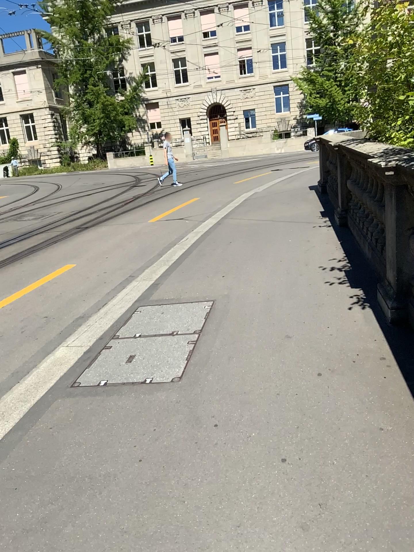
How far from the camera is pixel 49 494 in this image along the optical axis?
6.46 feet

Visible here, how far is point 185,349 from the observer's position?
316cm

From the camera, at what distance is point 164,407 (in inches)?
98.0

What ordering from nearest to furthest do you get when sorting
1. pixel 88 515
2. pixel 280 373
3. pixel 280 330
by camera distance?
1. pixel 88 515
2. pixel 280 373
3. pixel 280 330

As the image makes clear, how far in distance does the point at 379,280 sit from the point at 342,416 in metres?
1.83

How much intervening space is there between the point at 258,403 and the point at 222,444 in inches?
14.0

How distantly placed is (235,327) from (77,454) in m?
1.50

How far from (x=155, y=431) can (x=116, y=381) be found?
0.66 m

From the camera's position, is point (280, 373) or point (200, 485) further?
point (280, 373)

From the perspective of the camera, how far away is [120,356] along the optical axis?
323 cm

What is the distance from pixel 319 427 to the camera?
2139mm

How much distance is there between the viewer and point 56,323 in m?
4.18

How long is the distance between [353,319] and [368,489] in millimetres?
1613

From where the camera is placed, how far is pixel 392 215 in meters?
3.08

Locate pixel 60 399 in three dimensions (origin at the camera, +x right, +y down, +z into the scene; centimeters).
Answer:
(-88, 74, 274)

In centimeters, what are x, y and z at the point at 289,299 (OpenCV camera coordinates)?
(66, 20, 373)

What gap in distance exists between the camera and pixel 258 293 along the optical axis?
13.0ft

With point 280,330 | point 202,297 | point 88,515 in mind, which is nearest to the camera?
point 88,515

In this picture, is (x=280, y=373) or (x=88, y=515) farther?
(x=280, y=373)

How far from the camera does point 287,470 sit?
6.22ft

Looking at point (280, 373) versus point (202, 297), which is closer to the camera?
point (280, 373)

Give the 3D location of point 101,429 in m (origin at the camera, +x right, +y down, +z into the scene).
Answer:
(-0.55, 0.80, 2.37)

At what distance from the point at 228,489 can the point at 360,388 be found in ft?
3.08
